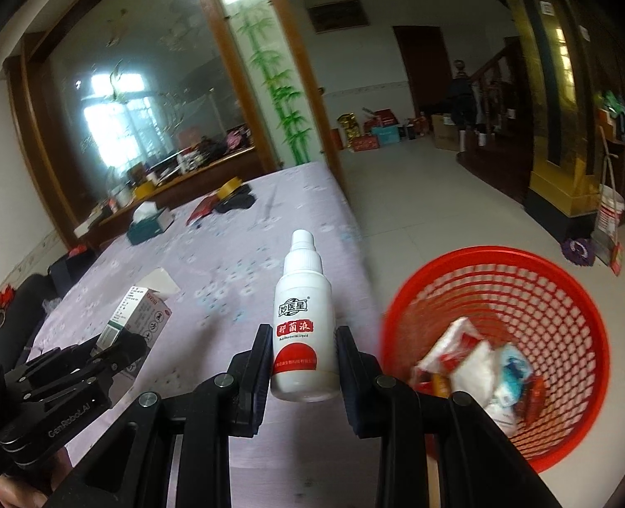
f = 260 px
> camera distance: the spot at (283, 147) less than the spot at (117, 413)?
nope
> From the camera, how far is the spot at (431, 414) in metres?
0.064 m
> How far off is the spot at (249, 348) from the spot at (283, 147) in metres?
1.017 m
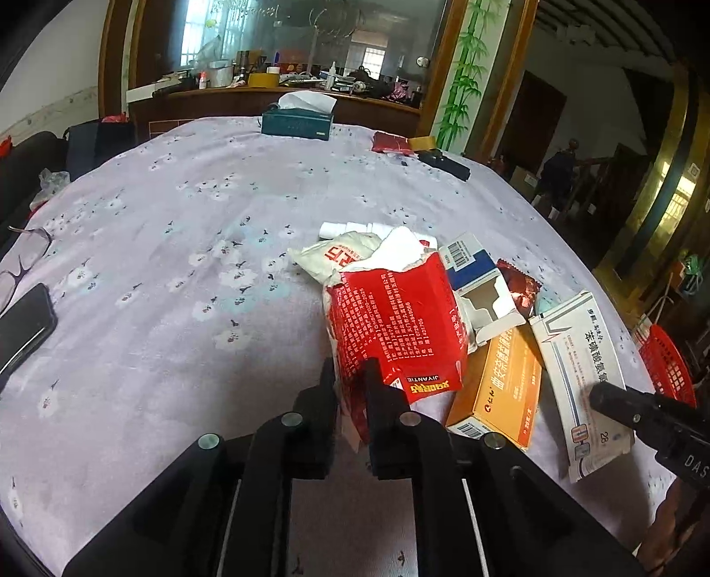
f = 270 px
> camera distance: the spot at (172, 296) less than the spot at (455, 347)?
nope
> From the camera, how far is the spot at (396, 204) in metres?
0.327 m
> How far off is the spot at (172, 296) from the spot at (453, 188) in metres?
0.451 m
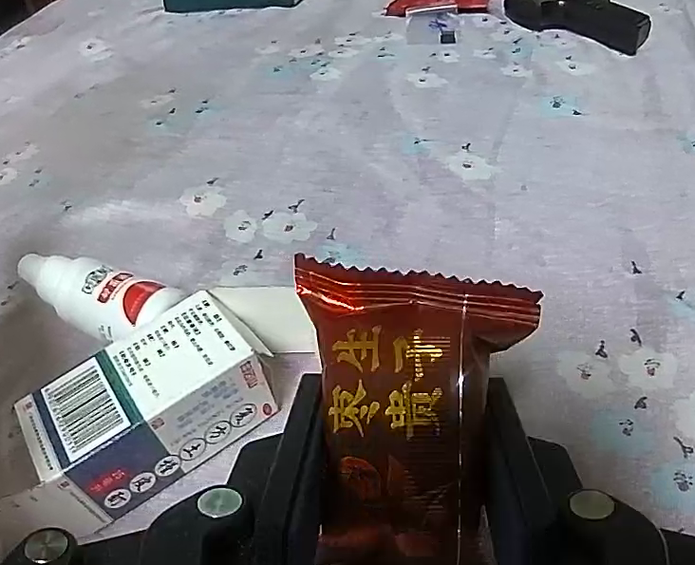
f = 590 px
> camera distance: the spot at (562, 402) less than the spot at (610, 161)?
yep
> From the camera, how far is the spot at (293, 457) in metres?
0.094 m
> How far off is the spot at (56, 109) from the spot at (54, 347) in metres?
0.254 m
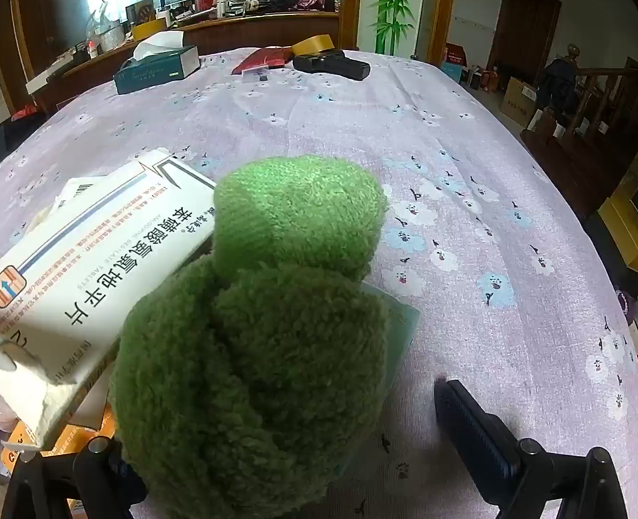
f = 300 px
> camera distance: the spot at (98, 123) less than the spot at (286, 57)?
yep
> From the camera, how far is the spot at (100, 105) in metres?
0.385 m
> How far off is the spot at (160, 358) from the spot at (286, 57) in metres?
0.516 m
